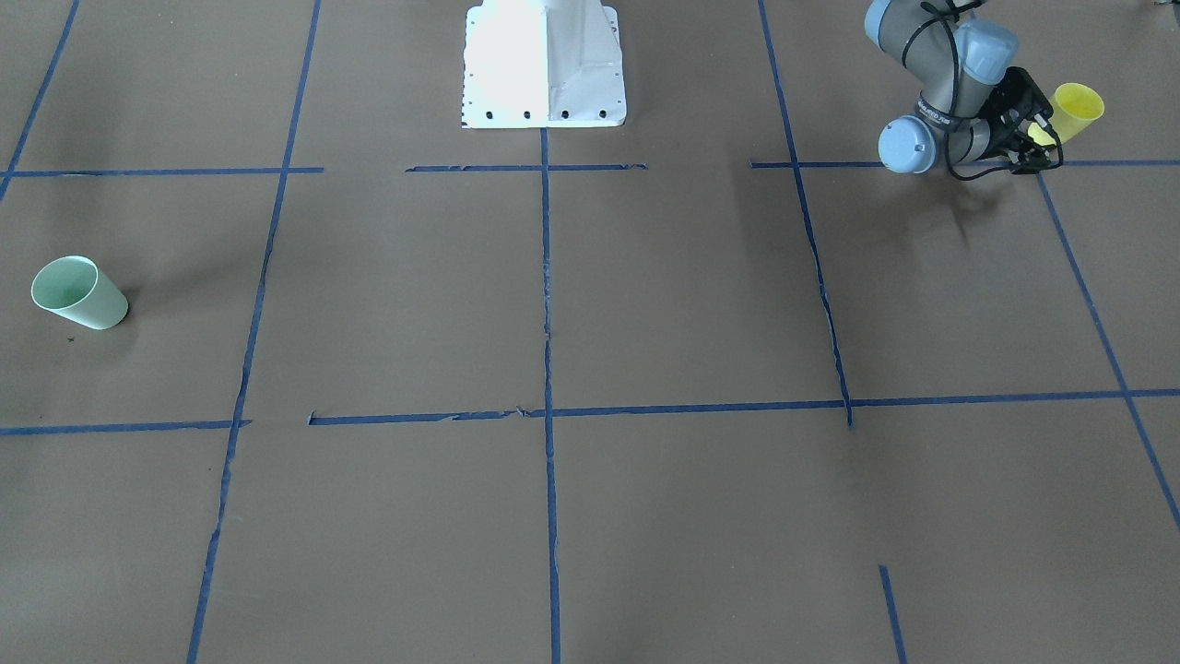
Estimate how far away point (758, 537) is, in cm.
78.2
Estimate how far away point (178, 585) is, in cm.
73.0
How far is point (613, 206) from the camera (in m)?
0.974
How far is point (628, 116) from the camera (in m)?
1.041
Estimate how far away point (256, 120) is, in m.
1.009
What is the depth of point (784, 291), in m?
0.927
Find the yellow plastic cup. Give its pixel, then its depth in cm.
(1072, 102), 98.8 cm
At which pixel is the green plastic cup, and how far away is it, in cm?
(72, 287), 83.3 cm
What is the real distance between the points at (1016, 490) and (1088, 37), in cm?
91.8
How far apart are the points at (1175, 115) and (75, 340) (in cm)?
176.7
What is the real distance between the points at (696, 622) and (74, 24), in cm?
134.4
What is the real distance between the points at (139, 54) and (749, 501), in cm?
118.9
